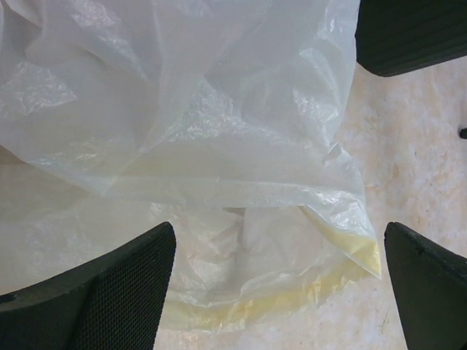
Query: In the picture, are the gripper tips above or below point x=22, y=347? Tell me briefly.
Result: The gripper tips appear above point x=22, y=347 in the picture.
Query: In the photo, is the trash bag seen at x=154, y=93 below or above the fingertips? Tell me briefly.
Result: The trash bag seen at x=154, y=93 appears above the fingertips in the photo.
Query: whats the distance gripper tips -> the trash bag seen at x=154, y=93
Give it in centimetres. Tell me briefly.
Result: Estimated at 8.0cm.
